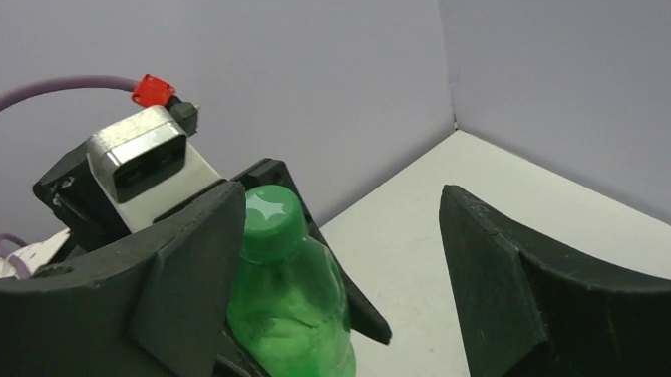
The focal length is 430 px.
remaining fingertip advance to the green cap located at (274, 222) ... 0.6 centimeters
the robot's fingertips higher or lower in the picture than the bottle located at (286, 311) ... higher
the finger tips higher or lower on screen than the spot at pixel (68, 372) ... higher
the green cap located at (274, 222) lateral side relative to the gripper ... left
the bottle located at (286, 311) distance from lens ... 19.5 centimeters
